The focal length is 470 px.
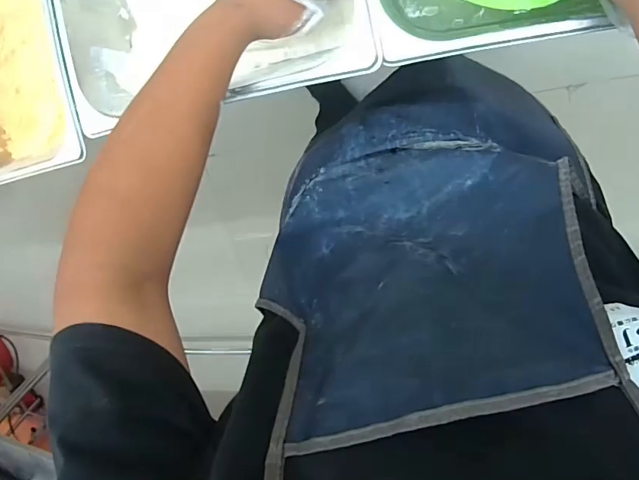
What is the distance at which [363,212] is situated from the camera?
1.252ft

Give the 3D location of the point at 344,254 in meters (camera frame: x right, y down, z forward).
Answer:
(0.019, 0.011, 0.348)

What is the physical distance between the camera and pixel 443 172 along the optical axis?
0.343m

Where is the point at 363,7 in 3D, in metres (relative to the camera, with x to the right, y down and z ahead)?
(0.032, -0.181, 0.333)

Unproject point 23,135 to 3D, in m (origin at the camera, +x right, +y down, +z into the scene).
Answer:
(-0.470, -0.140, 0.615)

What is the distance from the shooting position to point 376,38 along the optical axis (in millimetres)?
344

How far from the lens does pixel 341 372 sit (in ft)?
0.828

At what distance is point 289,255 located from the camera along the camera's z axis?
0.397 meters

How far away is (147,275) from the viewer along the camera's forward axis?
297 mm

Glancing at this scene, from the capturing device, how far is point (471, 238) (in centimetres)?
31.3

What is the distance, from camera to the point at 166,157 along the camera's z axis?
0.297 m

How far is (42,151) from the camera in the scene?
1.934 feet
